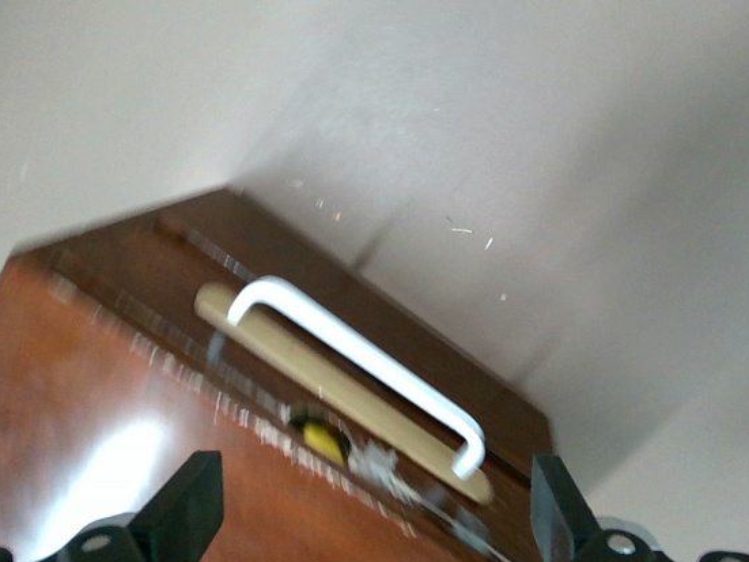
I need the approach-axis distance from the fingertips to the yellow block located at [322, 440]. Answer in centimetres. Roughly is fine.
About 10 centimetres, forward only.

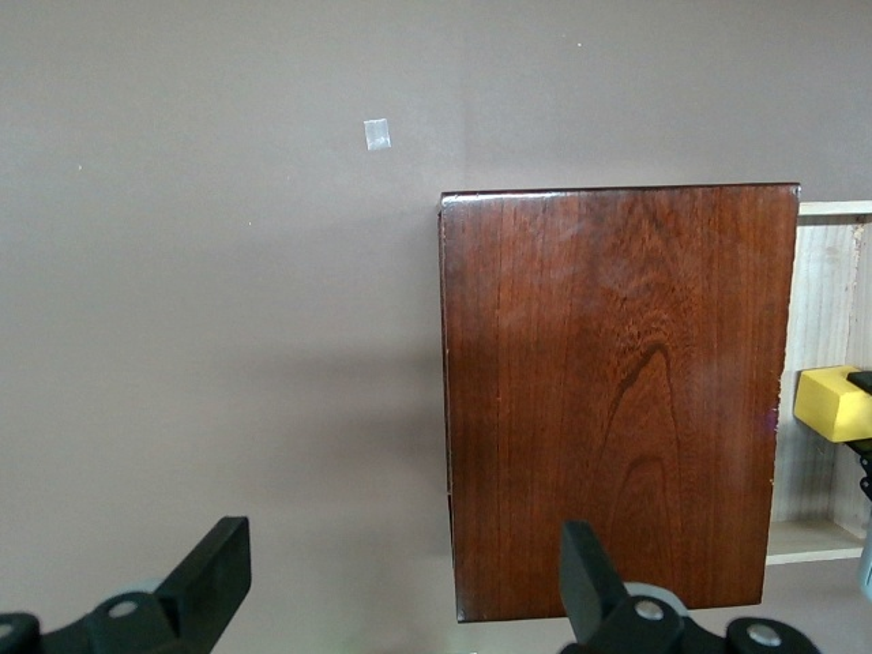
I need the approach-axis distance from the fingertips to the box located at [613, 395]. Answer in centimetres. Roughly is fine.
About 23 centimetres, forward only.

